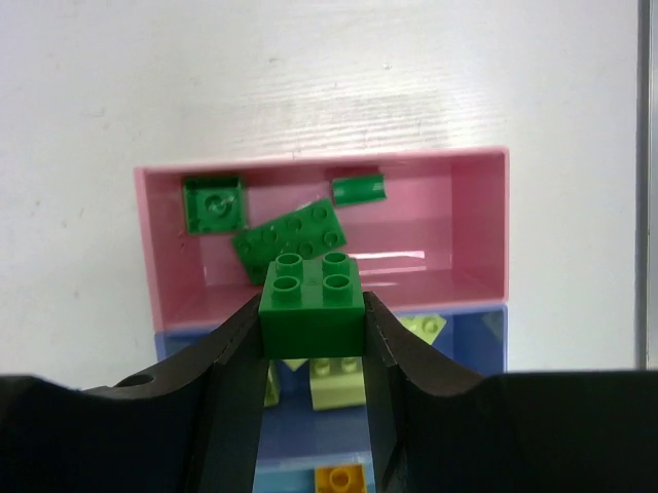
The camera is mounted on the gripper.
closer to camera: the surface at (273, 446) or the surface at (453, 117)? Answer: The surface at (273, 446).
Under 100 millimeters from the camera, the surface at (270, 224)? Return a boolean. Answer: False
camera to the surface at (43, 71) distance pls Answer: 231 millimeters.
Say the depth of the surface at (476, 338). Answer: 229 millimeters.
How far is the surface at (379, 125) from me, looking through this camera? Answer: 249 millimeters.
